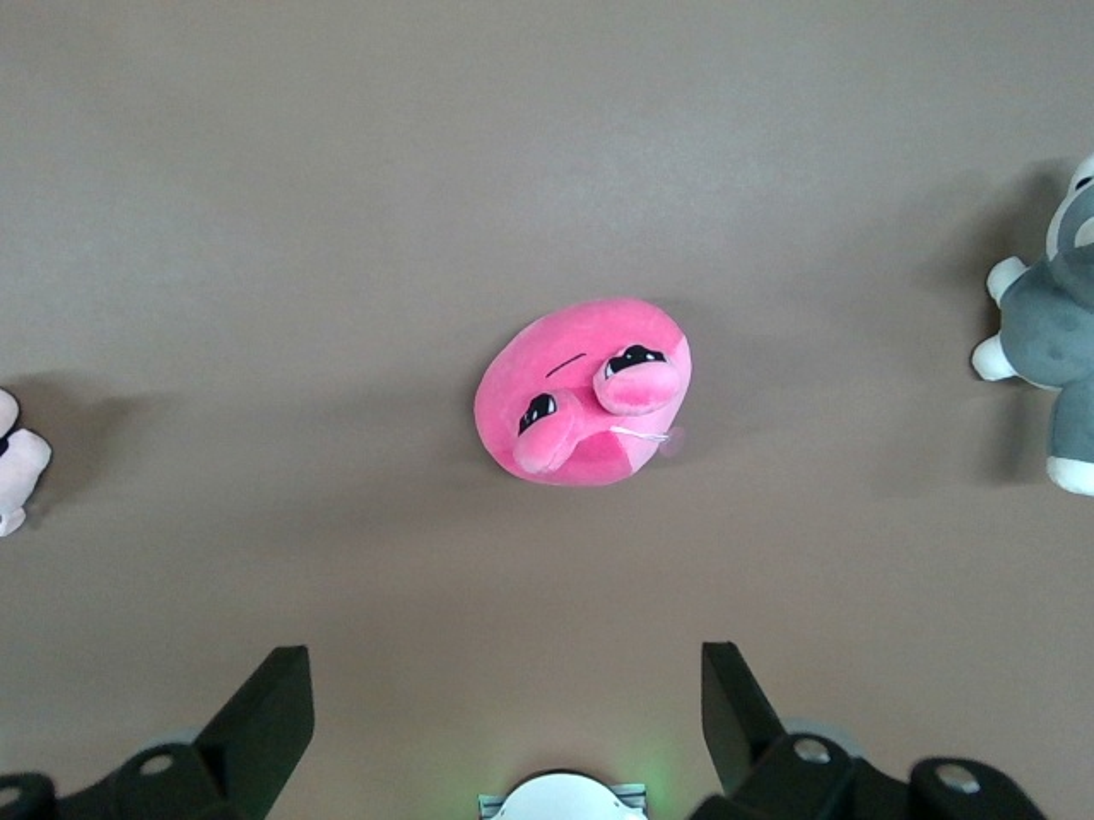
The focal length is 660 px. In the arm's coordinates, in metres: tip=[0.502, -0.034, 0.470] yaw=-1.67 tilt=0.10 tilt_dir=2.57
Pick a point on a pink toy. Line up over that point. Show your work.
Pink toy: at (578, 400)
Where the gripper would land: (549, 417)
Gap right in the picture ≈ 0.020 m
Gap up in the picture ≈ 0.006 m
Picture right, in the arm's axes = (cos(yaw), sin(yaw)) = (cos(-1.67), sin(-1.67)) = (-0.099, -0.995)
Picture up, in the arm's axes = (-sin(yaw), cos(yaw)) = (0.995, -0.099)
Move = gap right × picture right + gap up × picture up = 0.020 × (-0.099, -0.995) + 0.006 × (0.995, -0.099) = (0.004, -0.020) m
Goal = tip + move = (0.502, -0.034) + (0.004, -0.020) = (0.506, -0.054) m
Distance to move = √(0.004² + (-0.020)²) = 0.02040 m
Lined up already (within 0.02 m)? 0.02040 ≥ 0.02, so no
